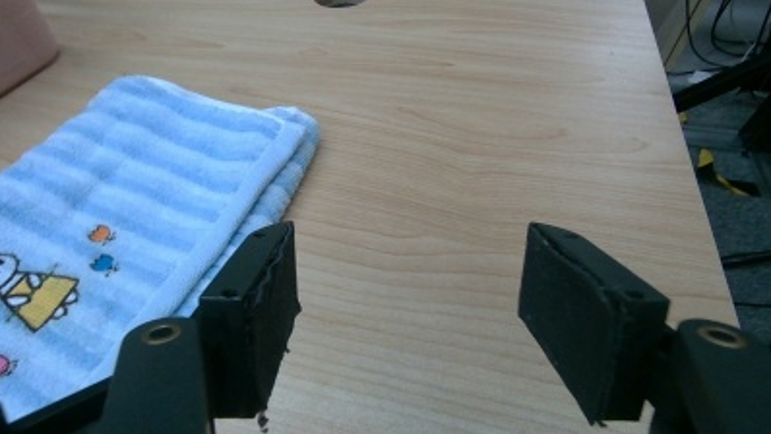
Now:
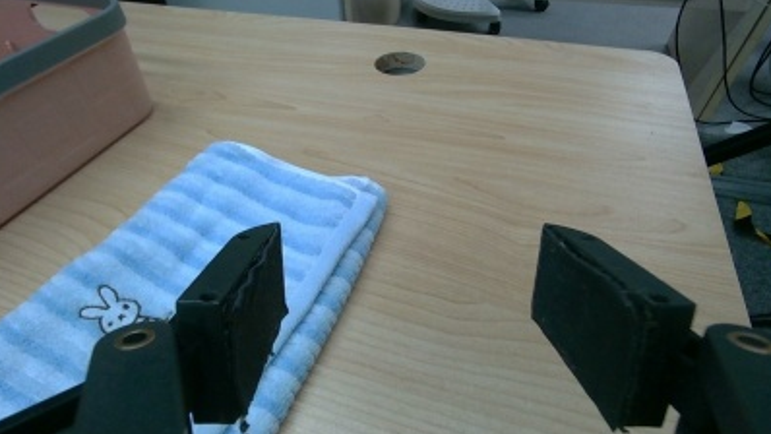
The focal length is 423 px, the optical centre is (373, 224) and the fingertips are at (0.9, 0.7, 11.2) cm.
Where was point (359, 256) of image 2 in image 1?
[283, 192]
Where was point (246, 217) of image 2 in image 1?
[155, 157]
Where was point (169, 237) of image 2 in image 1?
[58, 181]
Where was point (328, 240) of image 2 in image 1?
[246, 175]
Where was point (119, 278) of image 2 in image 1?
out of view
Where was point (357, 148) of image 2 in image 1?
[290, 83]
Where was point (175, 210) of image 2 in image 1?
[68, 152]
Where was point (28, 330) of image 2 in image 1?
out of view
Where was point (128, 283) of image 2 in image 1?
[4, 235]
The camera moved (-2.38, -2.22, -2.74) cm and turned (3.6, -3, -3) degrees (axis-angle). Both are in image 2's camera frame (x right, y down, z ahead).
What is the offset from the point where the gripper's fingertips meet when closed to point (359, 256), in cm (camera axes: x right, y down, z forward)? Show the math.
Match in image 1: (283, 192)
Lens distortion: small
Without the rotation = (283, 192) rotated by (-3.6, 3, 3) degrees = (307, 215)
Parallax in x = 307 - 359 = -52 px
Pixels from centre = 307 - 373 = -66 px
Depth = (focal length * move right - pixels from centre * move ahead) / parallax = (423 * (-2.38) - (-66) * (-2.74)) / (-52) = (-1006.74 - 180.84) / (-52) = -1187.58 / (-52) = 22.8 cm
Right of the camera = (x - centre x) * depth / focal length = (359 - 373) * 22.8 / 423 = -0.8 cm
Down from the camera = (y - centre y) * depth / focal length = (256 - 224) * 22.8 / 423 = 1.7 cm
Offset = (right, down, depth) - fingertips = (-0.8, 1.7, 22.8) - (0.9, 0.7, 11.2) = (-1.7, 1.0, 11.6) cm
Would closing now pinch that exact spot? no
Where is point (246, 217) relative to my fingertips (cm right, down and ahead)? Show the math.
Match in image 1: (155, 157)
Lens distortion: small
Without the rotation = (155, 157) rotated by (-3.6, 3, 3) degrees = (187, 175)
Parallax in x = 187 - 246 = -59 px
Pixels from centre = 187 - 373 = -186 px
Depth = (focal length * move right - pixels from centre * move ahead) / parallax = (423 * (-2.38) - (-186) * (-2.74)) / (-59) = (-1006.74 - 509.64) / (-59) = -1516.38 / (-59) = 25.7 cm
Right of the camera = (x - centre x) * depth / focal length = (246 - 373) * 25.7 / 423 = -7.7 cm
Down from the camera = (y - centre y) * depth / focal length = (217 - 224) * 25.7 / 423 = -0.4 cm
Offset = (right, down, depth) - fingertips = (-7.7, -0.4, 25.7) - (0.9, 0.7, 11.2) = (-8.6, -1.1, 14.5) cm
Would closing now pinch that exact spot? no
